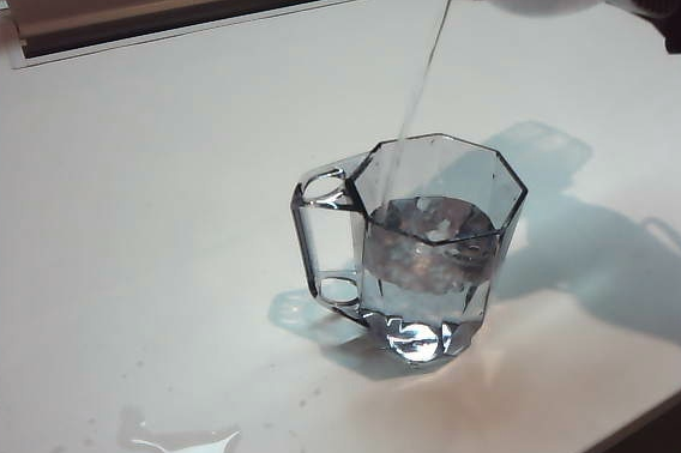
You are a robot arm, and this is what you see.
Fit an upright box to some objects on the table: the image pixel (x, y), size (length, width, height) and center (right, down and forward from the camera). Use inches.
- clear glass mug: [433, 218], [5.5, 3.0, 3.9], [0.8, 0.2, 11.7] in

